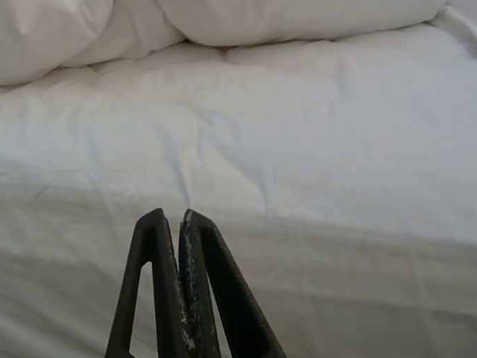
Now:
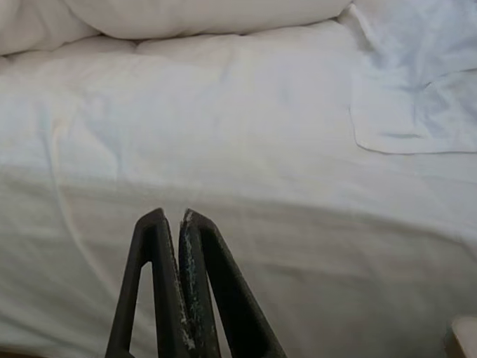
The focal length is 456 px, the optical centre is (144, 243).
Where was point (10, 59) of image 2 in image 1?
[96, 69]
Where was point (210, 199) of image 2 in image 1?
[376, 238]
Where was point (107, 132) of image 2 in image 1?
[243, 157]
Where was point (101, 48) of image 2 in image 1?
[191, 57]
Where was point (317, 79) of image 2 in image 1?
[452, 94]
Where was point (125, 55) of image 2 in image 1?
[224, 65]
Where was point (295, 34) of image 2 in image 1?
[395, 40]
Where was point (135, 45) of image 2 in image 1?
[222, 53]
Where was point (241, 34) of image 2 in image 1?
[332, 39]
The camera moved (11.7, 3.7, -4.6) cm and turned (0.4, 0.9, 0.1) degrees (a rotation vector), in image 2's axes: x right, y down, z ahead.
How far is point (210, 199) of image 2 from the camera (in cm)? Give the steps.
Same point in image 1: (376, 238)
Lens distortion: small
With the camera's turn undone = (376, 238) rotated by (-0.4, -0.9, -0.1) degrees = (367, 241)
Disparity in x = 367 - 210 = 157 px
Pixels from centre = 367 - 144 = 223 px
Depth = (focal length * move right - pixels from centre * move ahead) / disparity = (456 * 11.7 - 223 * (-4.6)) / 157 = (5335.2 - (-1025.8)) / 157 = 6361 / 157 = 40.5 cm
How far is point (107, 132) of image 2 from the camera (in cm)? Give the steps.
Same point in image 1: (243, 157)
Lens distortion: small
With the camera's turn undone = (243, 157) rotated by (-0.4, -0.9, -0.1) degrees = (235, 160)
Disparity in x = 235 - 107 = 128 px
Pixels from centre = 235 - 144 = 91 px
Depth = (focal length * move right - pixels from centre * move ahead) / disparity = (456 * 11.7 - 91 * (-4.6)) / 128 = (5335.2 - (-418.6)) / 128 = 5753.8 / 128 = 45.0 cm
